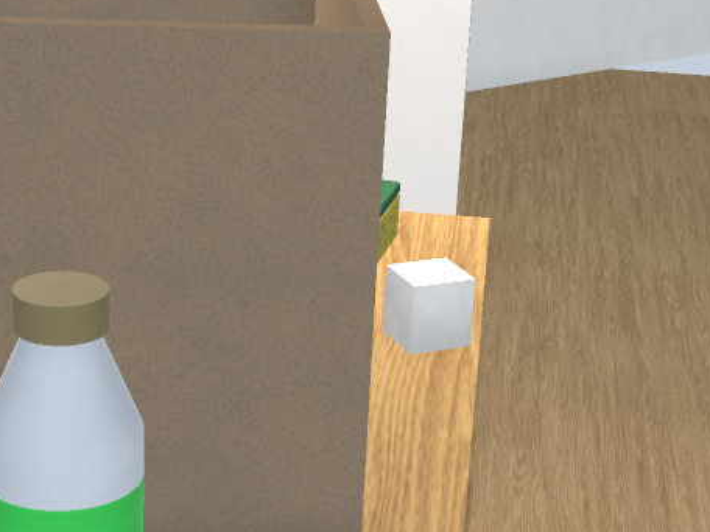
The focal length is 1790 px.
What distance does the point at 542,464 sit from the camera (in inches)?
113.76

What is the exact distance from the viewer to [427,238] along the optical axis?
1.076m

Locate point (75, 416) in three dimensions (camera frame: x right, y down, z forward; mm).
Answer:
(-86, 46, 548)

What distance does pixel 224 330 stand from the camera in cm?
66.1

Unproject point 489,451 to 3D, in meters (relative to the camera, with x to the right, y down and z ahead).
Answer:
(0.219, 0.303, 2.921)

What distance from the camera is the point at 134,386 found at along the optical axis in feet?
2.187

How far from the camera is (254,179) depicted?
25.24 inches

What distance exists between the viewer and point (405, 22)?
8.692 feet

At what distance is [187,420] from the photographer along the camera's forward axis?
673mm

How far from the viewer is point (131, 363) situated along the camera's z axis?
2.175 ft

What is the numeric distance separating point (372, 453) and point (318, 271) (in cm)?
17.3

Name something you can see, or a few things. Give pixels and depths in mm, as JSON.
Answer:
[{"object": "bottle", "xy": [61, 467], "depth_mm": 546}, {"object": "block", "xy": [428, 305], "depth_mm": 907}]
